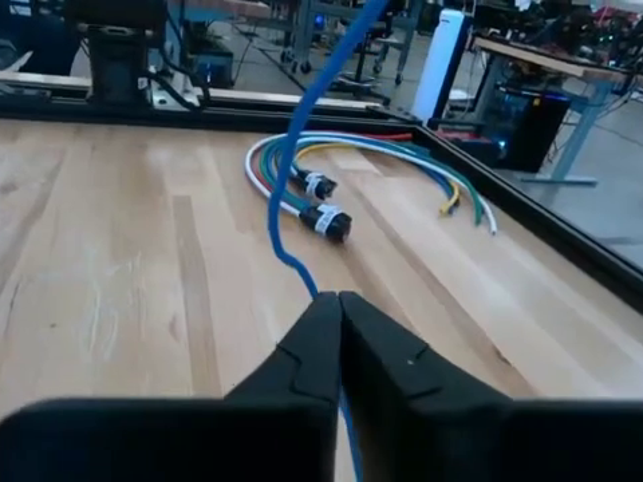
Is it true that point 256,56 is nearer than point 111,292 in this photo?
No

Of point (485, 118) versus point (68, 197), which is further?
point (485, 118)

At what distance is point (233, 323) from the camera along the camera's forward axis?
23.7 cm

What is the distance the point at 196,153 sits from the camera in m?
0.426

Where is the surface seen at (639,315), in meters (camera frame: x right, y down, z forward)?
(0.229, 0.054, 0.322)

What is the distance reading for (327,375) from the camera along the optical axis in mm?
64

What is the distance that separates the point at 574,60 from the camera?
2.638m

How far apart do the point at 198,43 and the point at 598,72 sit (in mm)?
2258

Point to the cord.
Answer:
(307, 276)

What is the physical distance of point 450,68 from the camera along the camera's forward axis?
2210 millimetres

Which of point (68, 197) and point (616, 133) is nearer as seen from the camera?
point (68, 197)

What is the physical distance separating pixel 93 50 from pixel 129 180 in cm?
17.4

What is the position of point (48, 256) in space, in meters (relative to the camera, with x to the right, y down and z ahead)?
(-0.166, 0.009, 0.253)

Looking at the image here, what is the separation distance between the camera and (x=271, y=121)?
51.1 cm

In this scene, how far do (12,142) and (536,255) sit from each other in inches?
18.55

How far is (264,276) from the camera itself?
0.278 metres

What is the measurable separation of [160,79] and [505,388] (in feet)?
1.422

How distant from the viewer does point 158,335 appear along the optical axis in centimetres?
21.9
